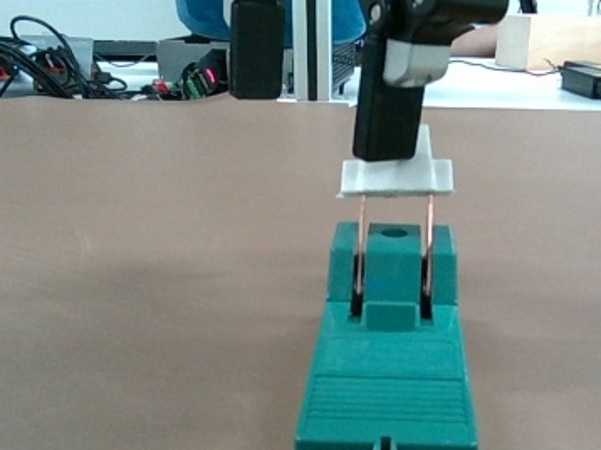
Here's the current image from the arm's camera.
Work out which of the load switch seen at (385, 390) and the spot at (83, 314) is closer to the camera.
Checking the load switch seen at (385, 390) against the spot at (83, 314), the one with less depth is the load switch seen at (385, 390).
What's the straight distance from the spot at (449, 427) over to the load switch seen at (385, 390)? Roughly is fine.
As the crow flies, the spot at (449, 427) to the load switch seen at (385, 390) is 0.02m.
Depth to the spot at (415, 408), please. Roughly is fine.
The depth of the spot at (415, 408) is 0.15m.
How far does the camera sit from the spot at (101, 375)? Roughly is fine.
Seen from the camera, the spot at (101, 375) lies at a depth of 0.23m.
Where along the depth axis is the spot at (331, 439), counting from the camera? Roughly is fine.
Along the camera's viewing axis, the spot at (331, 439) is 0.15m out.
Which has the larger depth value, the spot at (449, 427) or the spot at (301, 319)?
Comparing the spot at (449, 427) with the spot at (301, 319), the object at greater depth is the spot at (301, 319).
i need the depth for the spot at (202, 101)
Roughly is fine.
The distance from the camera to the spot at (202, 101) is 0.77m.
